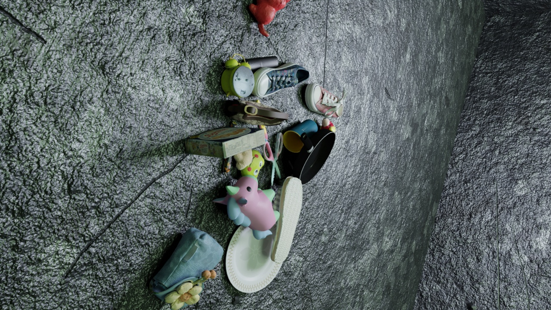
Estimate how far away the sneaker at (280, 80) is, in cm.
116.3
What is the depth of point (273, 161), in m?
1.217
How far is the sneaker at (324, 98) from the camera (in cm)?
139.3
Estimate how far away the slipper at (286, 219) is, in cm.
123.8
